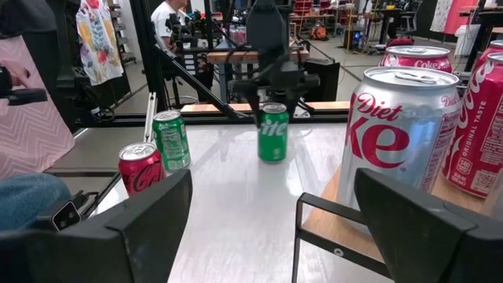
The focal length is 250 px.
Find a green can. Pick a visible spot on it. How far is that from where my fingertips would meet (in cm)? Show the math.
Where the fingertips would meet: pixel (277, 185), depth ≈ 10.9 cm
Green can: pixel (273, 137), depth ≈ 56.5 cm
Forward = object depth - fingertip depth = 56.5 - 10.9 = 45.6 cm
Right of the fingertips ≈ 3.6 cm
Down from the fingertips ≈ -2.9 cm
Straight-line distance = √(forward² + right² + down²) = √(45.6² + 3.6² + (-2.9)²) = 45.8 cm
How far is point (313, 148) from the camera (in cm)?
65.5
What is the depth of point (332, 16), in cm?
552.2
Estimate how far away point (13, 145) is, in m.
2.309
